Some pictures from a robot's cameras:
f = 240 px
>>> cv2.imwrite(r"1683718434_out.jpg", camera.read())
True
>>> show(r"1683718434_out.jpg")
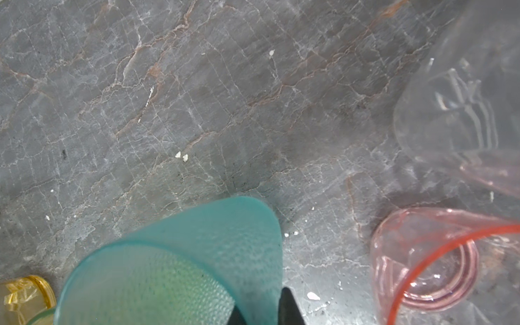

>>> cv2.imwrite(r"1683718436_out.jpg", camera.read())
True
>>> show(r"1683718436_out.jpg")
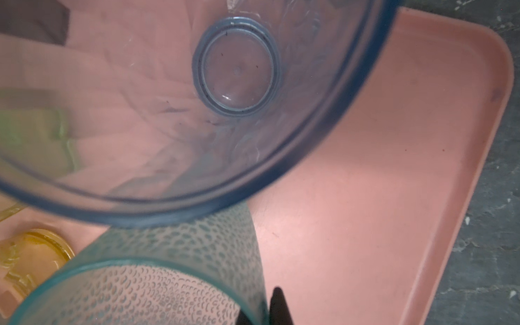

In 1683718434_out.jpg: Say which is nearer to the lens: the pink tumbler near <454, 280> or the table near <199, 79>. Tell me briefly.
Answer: The nearer one is the pink tumbler.
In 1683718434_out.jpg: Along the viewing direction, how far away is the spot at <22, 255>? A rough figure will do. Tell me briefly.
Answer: Close to 26 cm.
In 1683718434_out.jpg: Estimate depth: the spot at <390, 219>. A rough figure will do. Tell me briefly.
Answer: Looks like 16 cm.
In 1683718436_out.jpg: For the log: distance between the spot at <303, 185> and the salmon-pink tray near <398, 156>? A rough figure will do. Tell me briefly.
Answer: Close to 7 cm.
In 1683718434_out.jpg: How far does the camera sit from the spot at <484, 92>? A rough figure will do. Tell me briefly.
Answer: Close to 15 cm.
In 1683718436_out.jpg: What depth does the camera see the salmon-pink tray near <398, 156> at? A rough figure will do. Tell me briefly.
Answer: The camera is 17 cm from the salmon-pink tray near <398, 156>.
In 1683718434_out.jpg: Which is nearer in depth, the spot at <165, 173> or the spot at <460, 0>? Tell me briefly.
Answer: That would be the spot at <460, 0>.
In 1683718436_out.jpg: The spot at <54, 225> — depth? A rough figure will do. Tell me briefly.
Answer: It's roughly 20 cm from the lens.
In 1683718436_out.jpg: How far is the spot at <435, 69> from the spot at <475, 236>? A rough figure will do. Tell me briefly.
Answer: 13 cm or so.
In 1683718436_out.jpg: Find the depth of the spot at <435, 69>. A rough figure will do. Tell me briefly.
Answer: Around 16 cm.
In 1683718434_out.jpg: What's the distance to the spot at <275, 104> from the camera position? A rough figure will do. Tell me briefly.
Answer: Looks like 18 cm.
